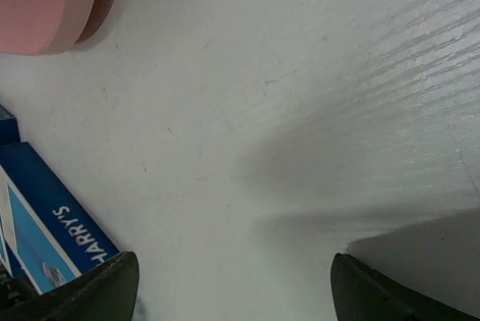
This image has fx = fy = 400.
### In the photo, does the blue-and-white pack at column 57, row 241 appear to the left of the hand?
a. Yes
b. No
a

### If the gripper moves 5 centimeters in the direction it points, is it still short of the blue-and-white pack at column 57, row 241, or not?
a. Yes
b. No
a

